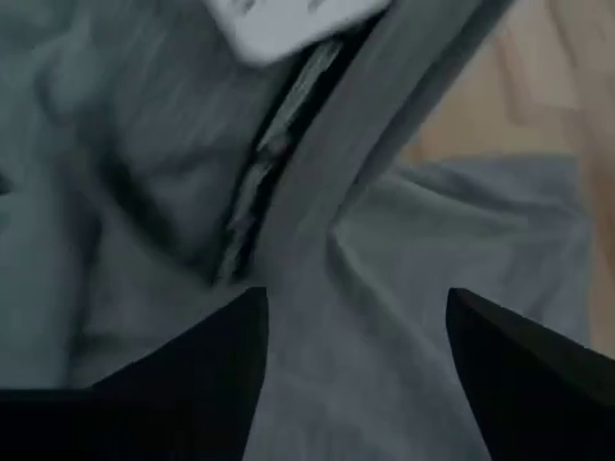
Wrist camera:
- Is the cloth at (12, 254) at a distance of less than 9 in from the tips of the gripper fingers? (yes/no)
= Yes.
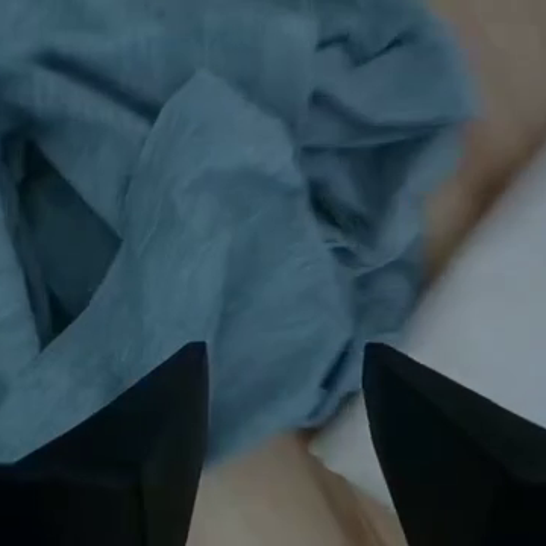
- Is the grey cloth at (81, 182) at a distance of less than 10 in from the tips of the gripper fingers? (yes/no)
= Yes.
